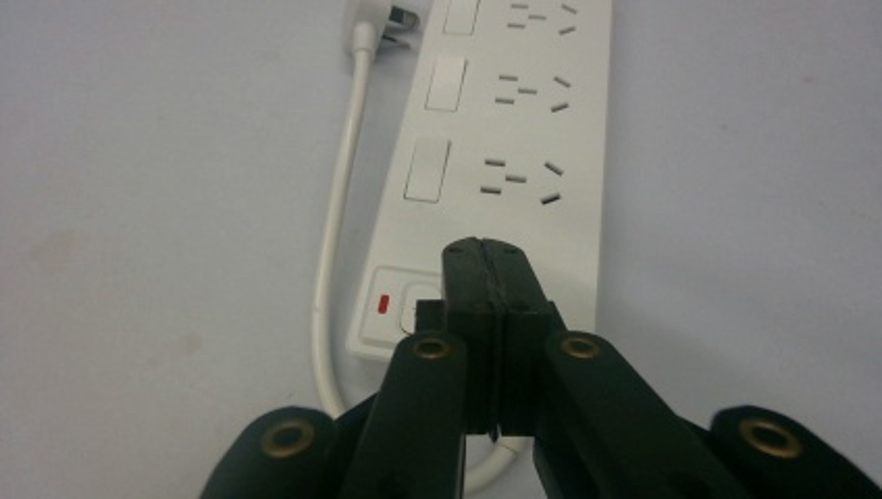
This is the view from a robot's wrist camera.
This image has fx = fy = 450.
The switch located at x=429, y=148 is roughly 13 millimeters across.
The estimated depth of the white power strip located at x=494, y=177 from the camera is 177 millimeters.
The switch located at x=429, y=148 lies at roughly 183 millimeters from the camera.
